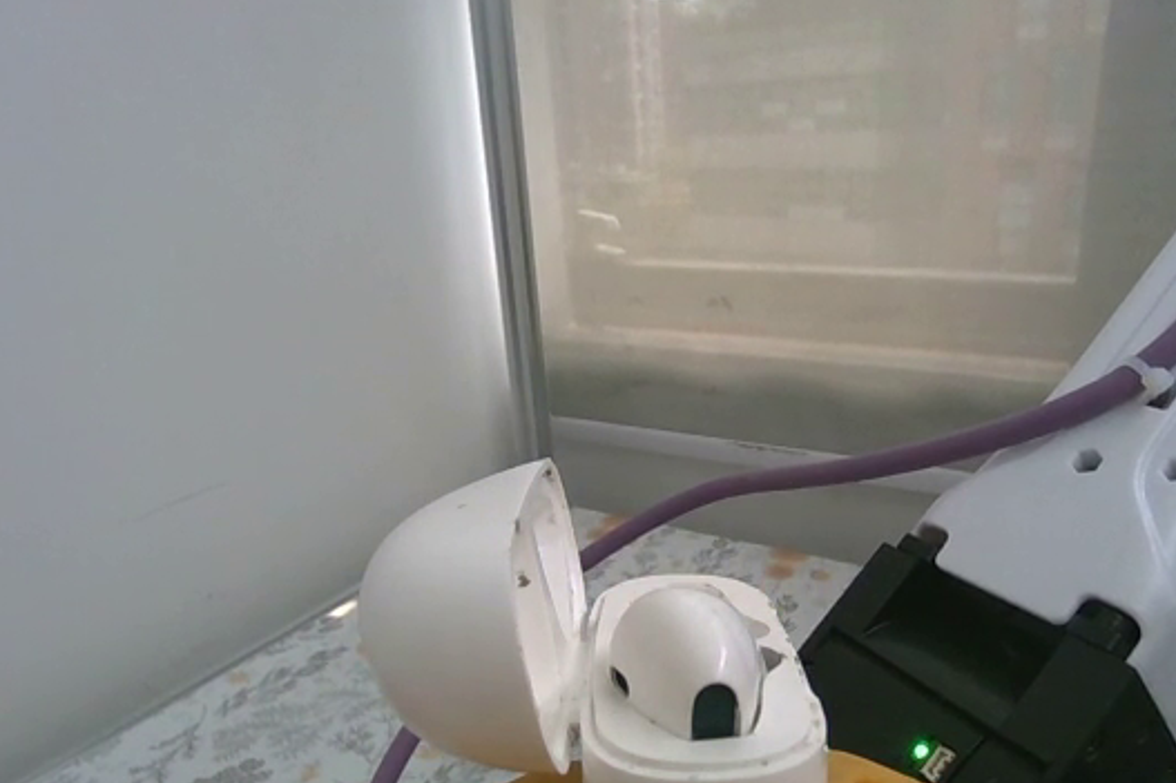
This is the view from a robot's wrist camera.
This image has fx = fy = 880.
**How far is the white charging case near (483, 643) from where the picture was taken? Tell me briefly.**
It's about 68 millimeters away.

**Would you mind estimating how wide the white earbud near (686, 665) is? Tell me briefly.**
roughly 12 millimeters

